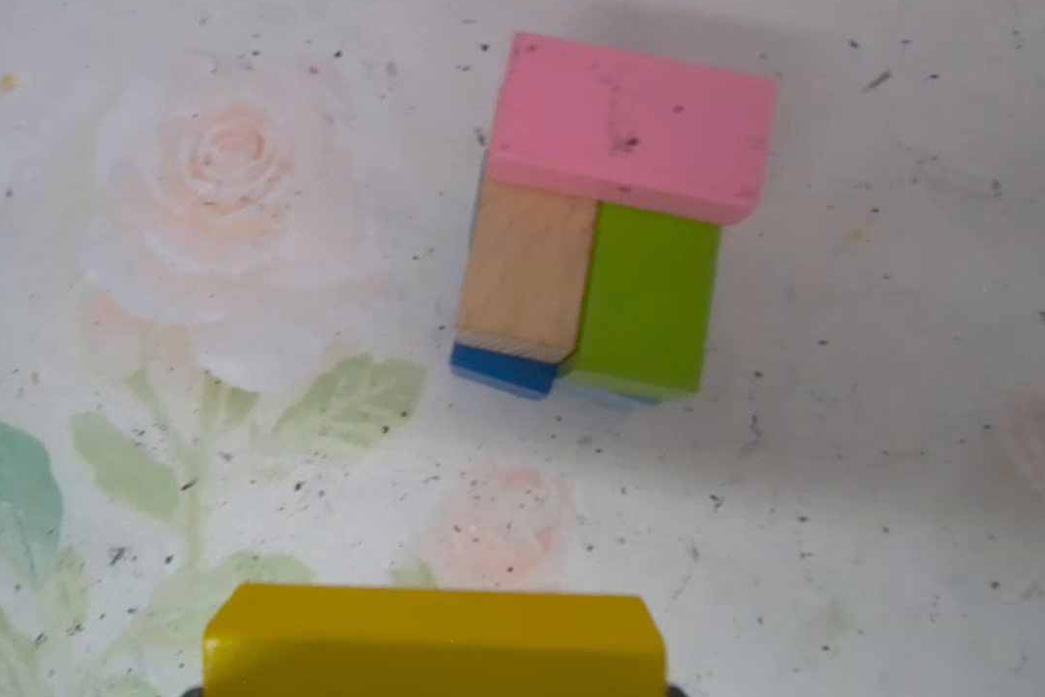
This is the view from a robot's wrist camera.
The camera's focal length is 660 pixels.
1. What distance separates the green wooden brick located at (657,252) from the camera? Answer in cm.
15.6 cm.
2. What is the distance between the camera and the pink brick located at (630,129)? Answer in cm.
That's 14.4 cm.
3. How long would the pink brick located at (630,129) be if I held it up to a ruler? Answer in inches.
2.3 in.
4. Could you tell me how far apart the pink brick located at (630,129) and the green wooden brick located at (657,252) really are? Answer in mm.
Somewhere around 28 mm.
